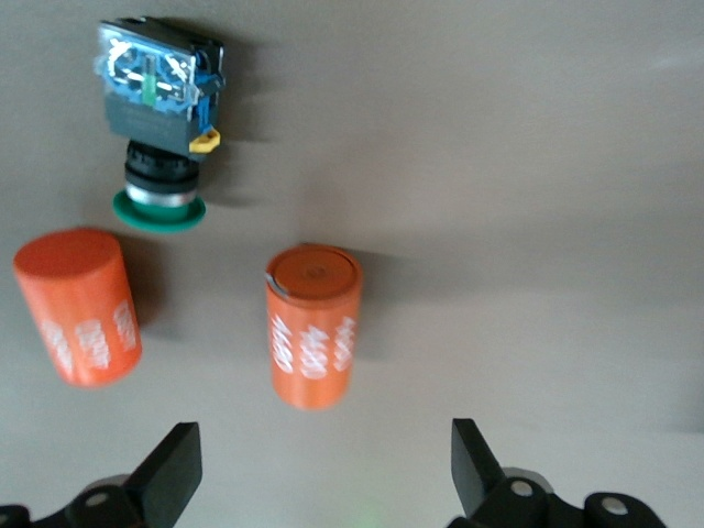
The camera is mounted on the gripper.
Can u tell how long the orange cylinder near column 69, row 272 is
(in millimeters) 88
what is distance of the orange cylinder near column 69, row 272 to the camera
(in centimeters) 20.3
